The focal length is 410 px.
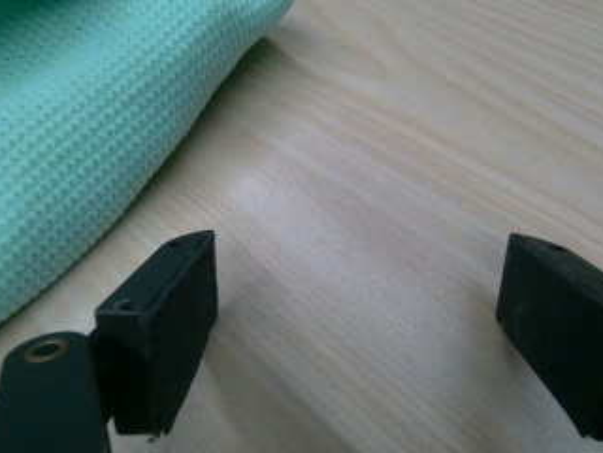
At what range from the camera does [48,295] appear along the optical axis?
11.2cm

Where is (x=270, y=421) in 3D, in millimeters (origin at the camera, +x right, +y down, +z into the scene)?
(-7, 44, 93)

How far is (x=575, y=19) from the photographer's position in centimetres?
16.1

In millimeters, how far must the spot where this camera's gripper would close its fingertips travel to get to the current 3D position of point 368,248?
6

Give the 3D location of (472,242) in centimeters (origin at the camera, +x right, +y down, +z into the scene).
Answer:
(4.8, 0.5, 11.4)

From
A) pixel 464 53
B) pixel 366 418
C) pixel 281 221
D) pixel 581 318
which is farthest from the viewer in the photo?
pixel 464 53

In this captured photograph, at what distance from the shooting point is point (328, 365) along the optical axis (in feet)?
0.32

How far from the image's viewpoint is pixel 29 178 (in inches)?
4.24

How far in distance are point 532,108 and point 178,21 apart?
120 millimetres

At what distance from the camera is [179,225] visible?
120 mm

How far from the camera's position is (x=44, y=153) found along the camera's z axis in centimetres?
10.9

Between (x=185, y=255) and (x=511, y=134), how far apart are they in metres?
0.11

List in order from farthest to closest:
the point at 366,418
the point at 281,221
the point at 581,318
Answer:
the point at 281,221 > the point at 366,418 > the point at 581,318

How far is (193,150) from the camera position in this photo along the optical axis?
13.4cm

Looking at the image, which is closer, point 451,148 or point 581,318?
point 581,318

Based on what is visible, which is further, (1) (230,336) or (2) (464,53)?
(2) (464,53)

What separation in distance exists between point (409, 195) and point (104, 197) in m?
0.09

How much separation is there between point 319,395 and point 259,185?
2.45 inches

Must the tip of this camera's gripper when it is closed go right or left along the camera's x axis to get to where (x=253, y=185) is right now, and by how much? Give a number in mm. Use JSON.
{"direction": "left", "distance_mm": 28}

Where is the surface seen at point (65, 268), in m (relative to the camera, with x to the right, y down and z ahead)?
(-0.065, 0.012, 0.115)

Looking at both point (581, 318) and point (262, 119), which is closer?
point (581, 318)

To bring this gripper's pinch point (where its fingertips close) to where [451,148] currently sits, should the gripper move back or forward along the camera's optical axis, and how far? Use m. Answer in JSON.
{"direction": "forward", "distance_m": 0.019}

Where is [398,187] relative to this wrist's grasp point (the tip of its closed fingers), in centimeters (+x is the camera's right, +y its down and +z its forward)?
(1.6, -1.8, 1.2)

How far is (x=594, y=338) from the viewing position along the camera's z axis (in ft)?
0.20

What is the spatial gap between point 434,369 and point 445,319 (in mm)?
13

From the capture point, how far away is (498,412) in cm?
9.2
